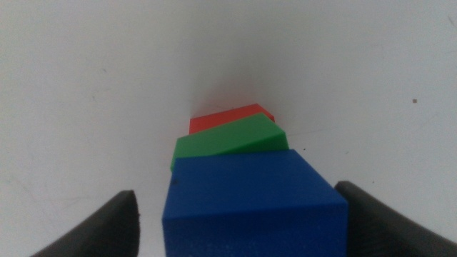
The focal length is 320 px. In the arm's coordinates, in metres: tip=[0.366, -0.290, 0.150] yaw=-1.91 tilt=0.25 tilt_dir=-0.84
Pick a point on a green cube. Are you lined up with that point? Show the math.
Green cube: at (225, 143)
Where the gripper would land: (242, 207)
Error right in the picture ≈ -0.002 m
Error up in the picture ≈ 0.016 m
Picture right, in the arm's axes = (cos(yaw), sin(yaw)) = (cos(-1.91), sin(-1.91)) = (-0.333, -0.943)
Picture up, in the arm's axes = (-sin(yaw), cos(yaw)) = (0.943, -0.333)
Move = error right · picture right + error up · picture up = -0.002 · (-0.333, -0.943) + 0.016 · (0.943, -0.333) = (0.016, -0.003) m
Target = tip + move = (0.366, -0.290) + (0.016, -0.003) = (0.382, -0.293) m
Distance to move = √(0.016² + (-0.003)²) = 0.016 m
Lined up (within 0.02 m)? 0.016 < 0.02, so yes
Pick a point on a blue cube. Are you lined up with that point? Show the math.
Blue cube: at (249, 200)
Where the gripper would land: (242, 207)
Error right in the picture ≈ 0.000 m
Error up in the picture ≈ 0.009 m
Picture right, in the arm's axes = (cos(yaw), sin(yaw)) = (cos(-1.91), sin(-1.91)) = (-0.333, -0.943)
Picture up, in the arm's axes = (-sin(yaw), cos(yaw)) = (0.943, -0.333)
Move = error right · picture right + error up · picture up = 0.000 · (-0.333, -0.943) + 0.009 · (0.943, -0.333) = (0.008, -0.003) m
Target = tip + move = (0.366, -0.290) + (0.008, -0.003) = (0.374, -0.293) m
Distance to move = √(0.008² + (-0.003)²) = 0.009 m
Lined up (within 0.02 m)? 0.009 < 0.02, so yes
